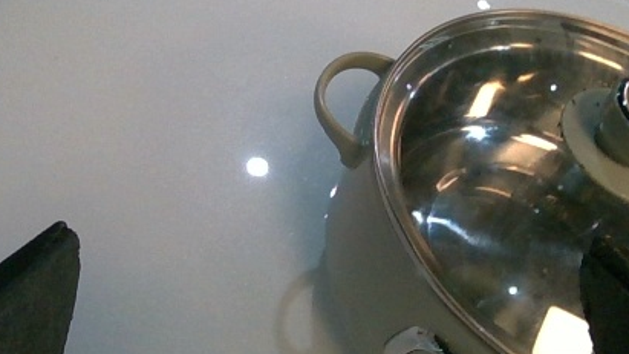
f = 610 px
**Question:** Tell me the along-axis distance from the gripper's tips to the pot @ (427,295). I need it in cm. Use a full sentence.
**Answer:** The forward offset of the pot @ (427,295) from the gripper's fingertips along the approach axis is 11.4cm.

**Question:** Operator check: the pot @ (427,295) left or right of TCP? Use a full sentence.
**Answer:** In this image, the pot @ (427,295) sits on the gripper's right.

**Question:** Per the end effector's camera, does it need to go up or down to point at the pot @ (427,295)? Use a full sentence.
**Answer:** For the jaws to point directly at the pot @ (427,295), the camera frame direction is down.

